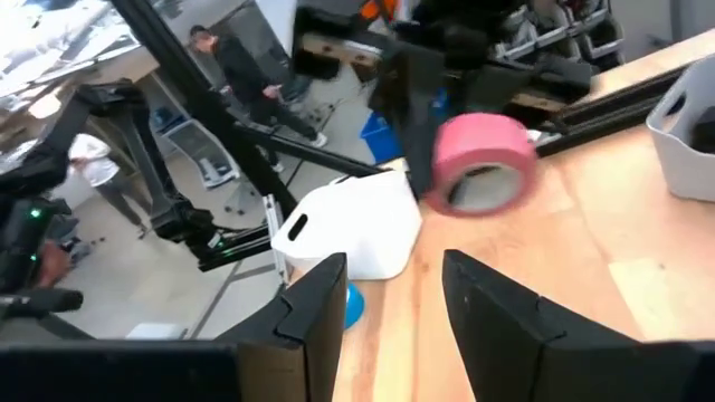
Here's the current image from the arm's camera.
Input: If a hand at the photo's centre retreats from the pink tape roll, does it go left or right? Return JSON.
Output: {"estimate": "left"}
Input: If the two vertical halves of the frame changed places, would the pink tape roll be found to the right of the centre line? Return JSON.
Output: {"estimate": "no"}
